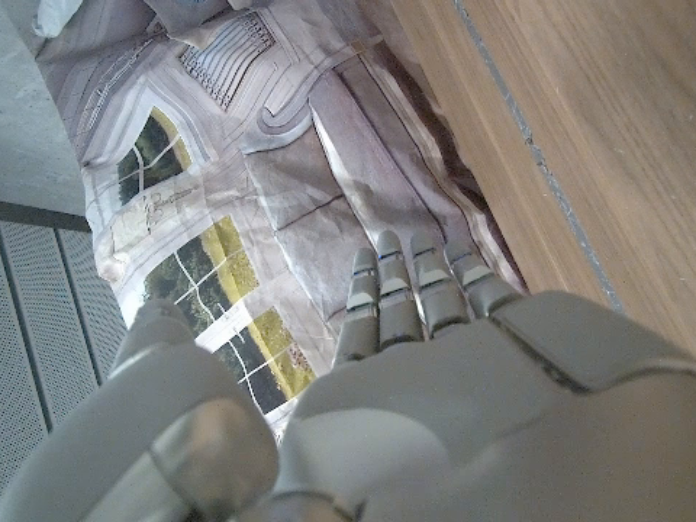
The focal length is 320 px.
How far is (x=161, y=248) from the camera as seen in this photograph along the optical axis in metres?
0.660

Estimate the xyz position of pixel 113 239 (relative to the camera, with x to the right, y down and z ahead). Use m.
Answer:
(-0.494, -0.040, 0.728)

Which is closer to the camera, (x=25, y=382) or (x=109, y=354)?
(x=25, y=382)

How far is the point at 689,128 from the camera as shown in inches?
5.66

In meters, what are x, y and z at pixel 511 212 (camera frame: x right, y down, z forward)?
(0.239, -0.065, 0.455)

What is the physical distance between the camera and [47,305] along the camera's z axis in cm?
128.6

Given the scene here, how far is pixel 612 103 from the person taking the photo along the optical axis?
0.607 ft

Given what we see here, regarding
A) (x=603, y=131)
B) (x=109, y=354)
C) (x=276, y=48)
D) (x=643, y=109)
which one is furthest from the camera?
(x=109, y=354)

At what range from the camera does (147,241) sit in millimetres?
673

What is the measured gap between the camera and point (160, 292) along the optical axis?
662 millimetres

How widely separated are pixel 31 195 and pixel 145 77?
102.9 centimetres

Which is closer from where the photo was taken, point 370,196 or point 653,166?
point 653,166

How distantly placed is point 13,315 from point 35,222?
39.5cm

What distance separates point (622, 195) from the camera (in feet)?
0.686

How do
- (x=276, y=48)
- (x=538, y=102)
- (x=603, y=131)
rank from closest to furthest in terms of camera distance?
(x=603, y=131) < (x=538, y=102) < (x=276, y=48)

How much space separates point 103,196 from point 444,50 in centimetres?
78.7

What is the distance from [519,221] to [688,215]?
27.4 centimetres

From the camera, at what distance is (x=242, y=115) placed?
2.337 ft

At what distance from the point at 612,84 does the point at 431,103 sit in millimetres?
453

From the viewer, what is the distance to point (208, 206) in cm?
65.8

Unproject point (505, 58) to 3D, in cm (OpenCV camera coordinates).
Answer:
(14.6, -17.1, 29.0)

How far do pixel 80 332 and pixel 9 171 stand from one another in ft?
1.879

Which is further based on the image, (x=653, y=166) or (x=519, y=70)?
(x=519, y=70)
